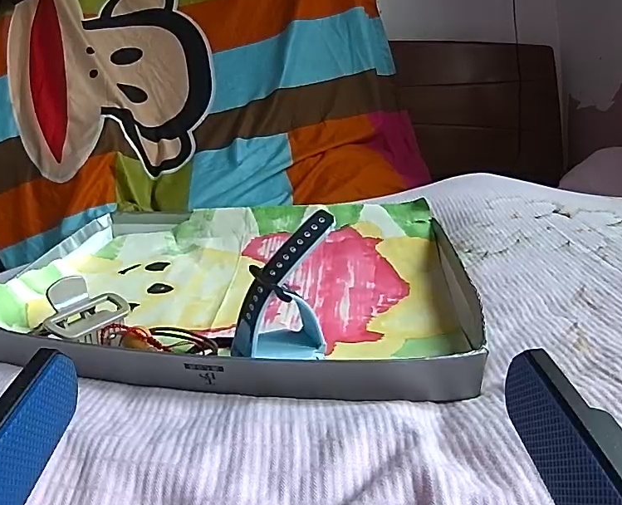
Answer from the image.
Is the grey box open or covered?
open, no lid on it
Estimate the camera's range to the painted paper located at (364, 288). In inches, please. Leave out the unit.
16.5
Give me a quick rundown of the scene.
A shallow grey box lined with painted paper sits on a pale striped bedspread, holding a metallic-looking clip, some red and black wires, and a light blue item with a dark studded strip. Behind it hangs a colourful striped cloth with a cartoon monkey face, next to a dark brown headboard. Two blue gripper fingers show at the lower left and right edges.
What's the camera's distance to the shallow grey tray located at (350, 377), in inches? Leave out the unit.
10.8
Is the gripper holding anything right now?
No, there's nothing between its fingers.
